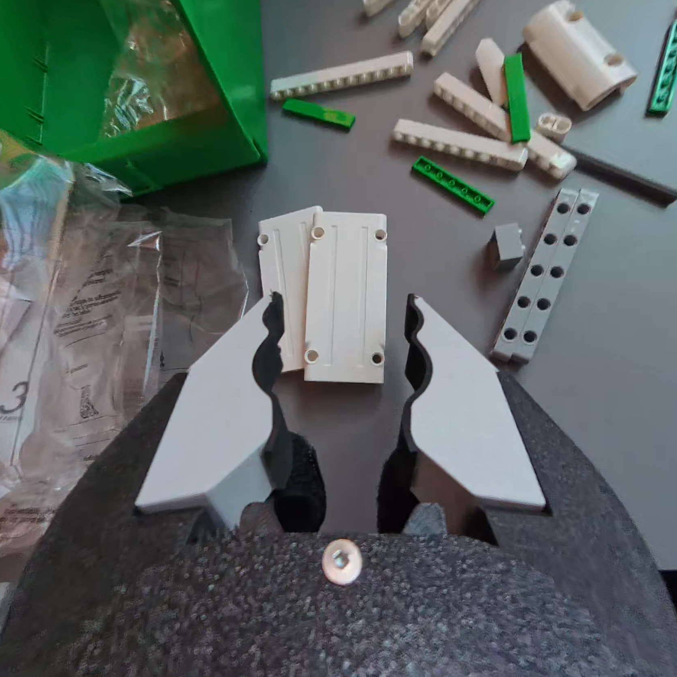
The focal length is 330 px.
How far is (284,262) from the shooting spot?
18.2 cm

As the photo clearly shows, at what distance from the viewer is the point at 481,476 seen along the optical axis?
0.215 ft

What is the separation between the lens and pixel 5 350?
0.437 ft

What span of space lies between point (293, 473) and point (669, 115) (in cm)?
24.9

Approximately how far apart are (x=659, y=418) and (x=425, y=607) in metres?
0.151

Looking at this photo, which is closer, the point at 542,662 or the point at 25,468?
the point at 542,662

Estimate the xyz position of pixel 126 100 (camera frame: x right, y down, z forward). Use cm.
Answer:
(-13.7, -15.4, 21.4)

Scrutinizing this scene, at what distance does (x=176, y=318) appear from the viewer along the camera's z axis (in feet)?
0.629

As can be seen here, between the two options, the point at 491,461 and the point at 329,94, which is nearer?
the point at 491,461

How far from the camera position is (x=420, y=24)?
18.9cm

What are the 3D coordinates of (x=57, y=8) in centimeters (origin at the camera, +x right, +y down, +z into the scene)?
(-22.9, -27.0, 27.0)

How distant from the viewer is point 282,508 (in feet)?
0.537

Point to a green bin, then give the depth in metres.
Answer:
(84, 50), 0.257 metres

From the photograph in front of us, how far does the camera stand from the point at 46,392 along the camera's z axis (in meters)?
0.165

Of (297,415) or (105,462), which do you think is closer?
(105,462)

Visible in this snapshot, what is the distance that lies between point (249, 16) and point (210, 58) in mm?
98

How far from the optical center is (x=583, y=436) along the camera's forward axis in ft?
0.460

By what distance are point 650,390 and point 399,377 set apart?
0.106m
